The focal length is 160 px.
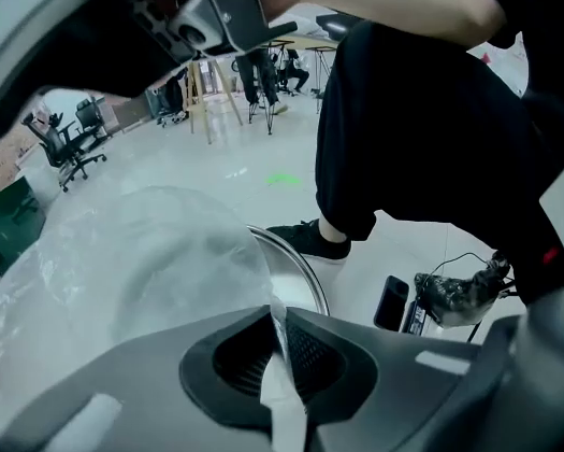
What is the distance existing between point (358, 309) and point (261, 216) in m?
0.457

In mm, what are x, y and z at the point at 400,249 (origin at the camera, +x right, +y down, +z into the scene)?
(430, 82, 520)

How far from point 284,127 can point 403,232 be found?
4.191 feet

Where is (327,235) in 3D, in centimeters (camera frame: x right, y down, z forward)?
(11.8, 2.4, 41.8)

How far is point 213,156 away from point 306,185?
680 mm

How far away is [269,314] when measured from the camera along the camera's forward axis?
9.7 cm

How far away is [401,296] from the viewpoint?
0.411 m

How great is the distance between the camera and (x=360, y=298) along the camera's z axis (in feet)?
1.386

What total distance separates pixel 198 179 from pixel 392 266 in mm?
979

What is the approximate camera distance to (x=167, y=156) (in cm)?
106.4

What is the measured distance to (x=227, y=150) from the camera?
1.042 metres

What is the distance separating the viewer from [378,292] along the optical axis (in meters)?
0.431

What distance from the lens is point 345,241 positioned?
437 millimetres

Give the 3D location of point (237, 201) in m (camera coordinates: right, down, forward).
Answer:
(-0.191, -0.107, 0.686)

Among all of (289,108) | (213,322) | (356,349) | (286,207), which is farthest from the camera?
(289,108)

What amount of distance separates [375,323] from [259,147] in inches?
44.26

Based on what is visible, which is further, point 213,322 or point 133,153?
point 133,153

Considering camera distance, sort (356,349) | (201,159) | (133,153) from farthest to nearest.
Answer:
(133,153), (201,159), (356,349)

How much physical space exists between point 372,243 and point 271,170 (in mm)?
608

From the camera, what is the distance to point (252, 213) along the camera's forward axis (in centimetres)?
64.0

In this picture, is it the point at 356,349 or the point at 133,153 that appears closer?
the point at 356,349

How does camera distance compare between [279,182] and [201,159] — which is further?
[201,159]

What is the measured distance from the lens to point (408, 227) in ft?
1.907
